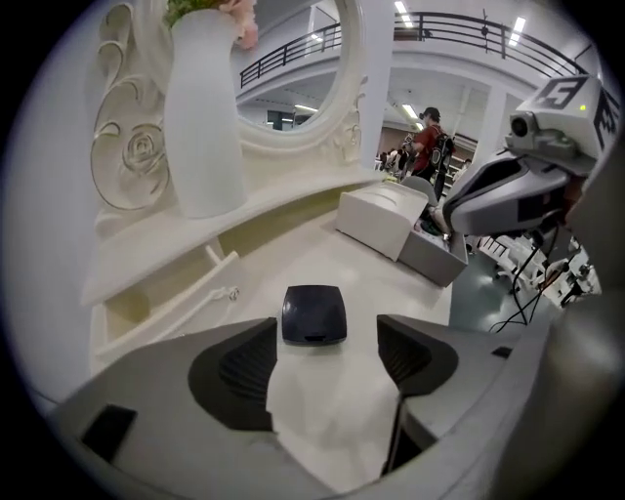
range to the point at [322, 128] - 31.7 cm.
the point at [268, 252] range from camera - 24.0 cm.
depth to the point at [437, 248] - 19.0 cm.
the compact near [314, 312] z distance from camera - 14.6 cm.
